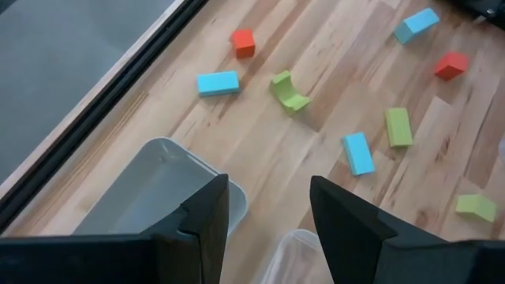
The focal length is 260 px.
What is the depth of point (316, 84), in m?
0.415
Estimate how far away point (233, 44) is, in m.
0.406
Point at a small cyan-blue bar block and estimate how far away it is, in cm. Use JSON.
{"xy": [420, 22], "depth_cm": 42.6}
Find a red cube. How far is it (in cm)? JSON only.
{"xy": [453, 64], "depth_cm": 41.2}
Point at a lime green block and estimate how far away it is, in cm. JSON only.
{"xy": [397, 114], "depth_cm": 40.0}
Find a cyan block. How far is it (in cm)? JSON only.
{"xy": [355, 140], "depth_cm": 38.2}
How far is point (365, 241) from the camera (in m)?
0.067
